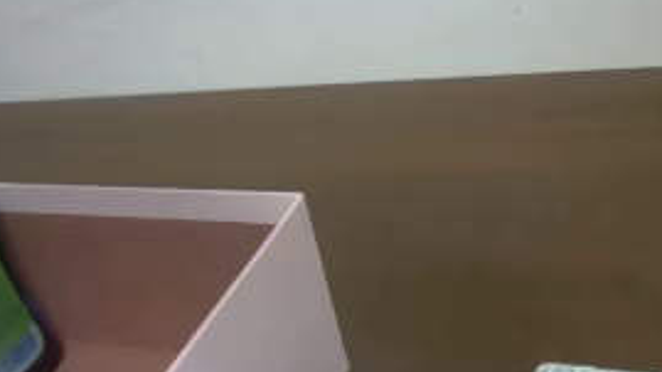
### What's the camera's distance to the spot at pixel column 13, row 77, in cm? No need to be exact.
The depth is 76 centimeters.

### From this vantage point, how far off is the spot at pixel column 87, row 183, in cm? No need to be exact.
Maybe 60 centimeters.

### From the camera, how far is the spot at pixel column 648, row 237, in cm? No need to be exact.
It's about 40 centimeters away.

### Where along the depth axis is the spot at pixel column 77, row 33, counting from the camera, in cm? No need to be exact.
Roughly 71 centimeters.

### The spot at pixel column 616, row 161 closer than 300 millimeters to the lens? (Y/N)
N

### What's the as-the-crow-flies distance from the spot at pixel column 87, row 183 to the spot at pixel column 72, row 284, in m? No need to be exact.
I get 0.21 meters.

